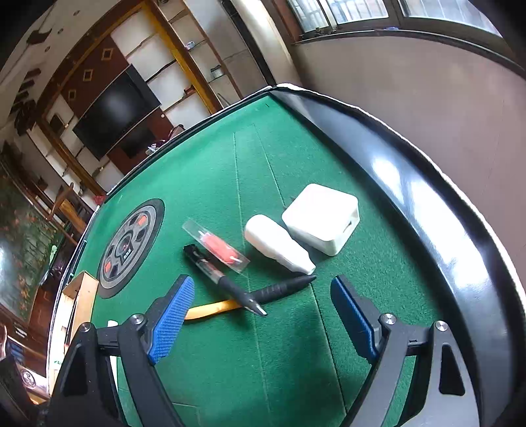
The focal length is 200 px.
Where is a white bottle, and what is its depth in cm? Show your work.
Pixel: (278, 243)
Opposite edges: (247, 221), (313, 271)
Apparent span = √((313 - 247)² + (271 - 221)²) = 83 px
Actual span ≈ 6.6 cm
Distance = focal length × actual span / apparent span = 200 × 6.6 / 83 = 15.9 cm
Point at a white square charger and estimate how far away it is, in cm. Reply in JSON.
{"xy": [321, 217], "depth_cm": 14.5}
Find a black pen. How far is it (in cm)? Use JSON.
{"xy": [227, 282], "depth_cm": 15.9}
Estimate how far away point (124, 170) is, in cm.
238.2
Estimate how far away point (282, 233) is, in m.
0.155
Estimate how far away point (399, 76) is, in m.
0.597
